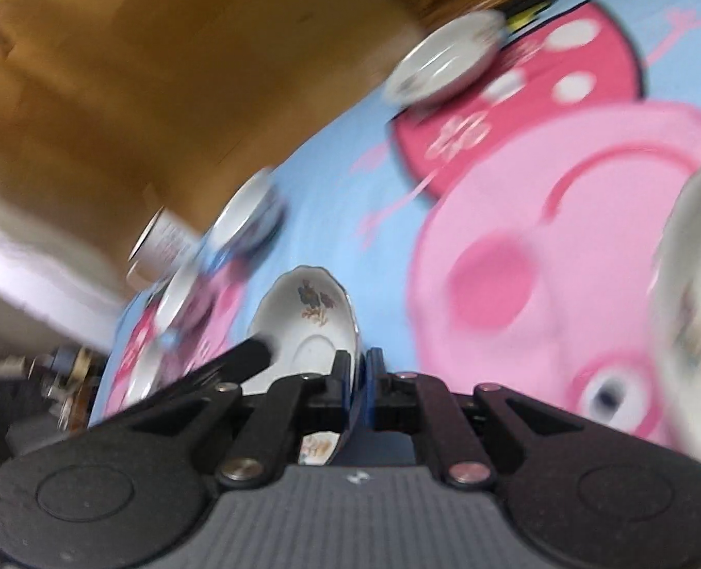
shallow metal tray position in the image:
Not in this picture.
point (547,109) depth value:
18.4 centimetres.
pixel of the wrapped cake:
Not in view.
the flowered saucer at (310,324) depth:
18.7 centimetres.
